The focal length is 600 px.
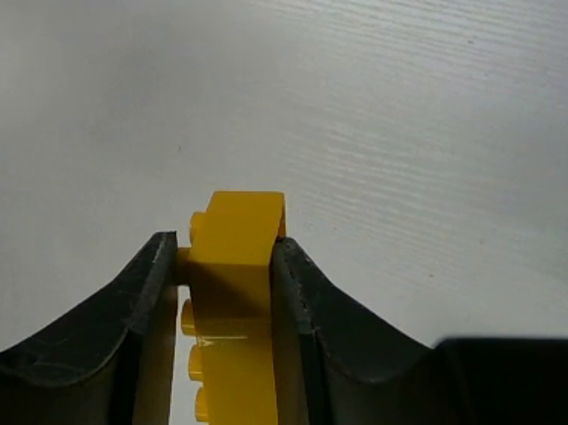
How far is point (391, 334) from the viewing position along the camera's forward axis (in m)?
0.09

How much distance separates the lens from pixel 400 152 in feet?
0.95

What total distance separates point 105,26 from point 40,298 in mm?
190

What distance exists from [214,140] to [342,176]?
0.08 metres

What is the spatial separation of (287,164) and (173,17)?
0.12 metres

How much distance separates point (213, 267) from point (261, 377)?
0.114ft

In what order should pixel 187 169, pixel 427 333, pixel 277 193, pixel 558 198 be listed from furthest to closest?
pixel 187 169, pixel 427 333, pixel 558 198, pixel 277 193

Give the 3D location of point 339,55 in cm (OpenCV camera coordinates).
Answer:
(2.8, -8.0, 30.2)

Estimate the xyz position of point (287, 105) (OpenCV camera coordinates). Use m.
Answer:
(0.002, -0.057, 0.316)

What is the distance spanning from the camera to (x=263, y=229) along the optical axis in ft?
0.47

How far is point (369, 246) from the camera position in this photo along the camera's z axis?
0.30 meters

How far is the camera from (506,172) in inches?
10.70

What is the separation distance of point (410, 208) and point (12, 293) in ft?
0.94

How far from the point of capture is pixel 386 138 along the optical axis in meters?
0.29

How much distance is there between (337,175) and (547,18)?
11.6 centimetres

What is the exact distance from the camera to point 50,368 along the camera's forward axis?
69 mm

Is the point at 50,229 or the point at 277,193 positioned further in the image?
the point at 50,229

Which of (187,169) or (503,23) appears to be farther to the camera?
(187,169)

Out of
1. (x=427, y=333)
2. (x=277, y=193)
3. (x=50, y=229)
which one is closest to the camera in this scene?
(x=277, y=193)

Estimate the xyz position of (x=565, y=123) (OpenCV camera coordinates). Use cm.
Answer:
(11.8, -3.8, 26.0)

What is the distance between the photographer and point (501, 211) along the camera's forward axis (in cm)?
27.3

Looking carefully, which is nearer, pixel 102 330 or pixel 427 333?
pixel 102 330

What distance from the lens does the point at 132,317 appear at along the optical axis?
0.09 m
